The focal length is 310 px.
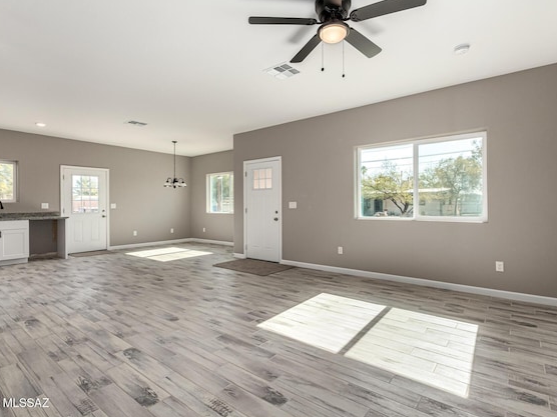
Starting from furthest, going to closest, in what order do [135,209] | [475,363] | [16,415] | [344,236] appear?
[135,209] → [344,236] → [475,363] → [16,415]

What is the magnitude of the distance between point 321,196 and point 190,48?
3.19m

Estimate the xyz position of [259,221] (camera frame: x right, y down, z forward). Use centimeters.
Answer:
(-39, 28, 655)

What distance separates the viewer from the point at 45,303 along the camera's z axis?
3722mm

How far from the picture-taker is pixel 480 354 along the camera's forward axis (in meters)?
2.39

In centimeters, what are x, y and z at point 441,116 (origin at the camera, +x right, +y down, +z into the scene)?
(226, -128, 424)

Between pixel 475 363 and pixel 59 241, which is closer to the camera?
pixel 475 363

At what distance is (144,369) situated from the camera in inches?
86.9

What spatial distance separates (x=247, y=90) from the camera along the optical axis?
173 inches

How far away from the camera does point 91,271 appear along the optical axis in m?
5.51

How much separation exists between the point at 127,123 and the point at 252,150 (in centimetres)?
250

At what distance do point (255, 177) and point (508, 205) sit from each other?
14.6 ft

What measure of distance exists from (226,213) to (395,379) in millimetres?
7407

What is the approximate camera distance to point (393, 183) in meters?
4.82

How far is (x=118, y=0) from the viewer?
247 centimetres

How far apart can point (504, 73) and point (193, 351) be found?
463 centimetres

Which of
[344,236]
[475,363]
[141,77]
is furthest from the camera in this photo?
[344,236]

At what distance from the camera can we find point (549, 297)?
11.6 feet

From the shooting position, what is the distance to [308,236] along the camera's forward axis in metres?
5.75

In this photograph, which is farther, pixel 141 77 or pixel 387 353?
pixel 141 77

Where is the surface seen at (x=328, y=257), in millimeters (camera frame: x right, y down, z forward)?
(884, 870, 5462)

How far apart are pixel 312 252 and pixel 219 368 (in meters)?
3.65

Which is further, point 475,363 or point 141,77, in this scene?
point 141,77
